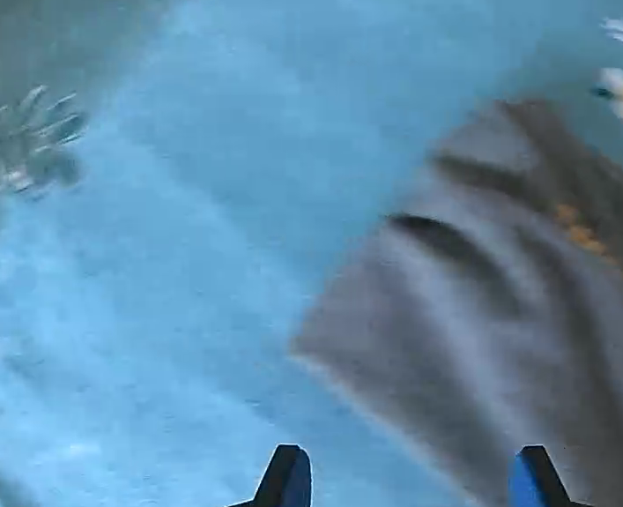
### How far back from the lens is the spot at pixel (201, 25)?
It's about 29.0 cm away.

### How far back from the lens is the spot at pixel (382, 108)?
It's about 28.2 cm away.

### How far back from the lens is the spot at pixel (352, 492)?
It's about 25.1 cm away.

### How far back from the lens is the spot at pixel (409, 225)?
It's about 25.5 cm away.

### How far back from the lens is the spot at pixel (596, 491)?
It's about 21.7 cm away.

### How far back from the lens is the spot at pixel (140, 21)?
It's about 29.3 cm away.

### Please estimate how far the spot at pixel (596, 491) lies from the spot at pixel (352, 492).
About 12.2 cm apart.

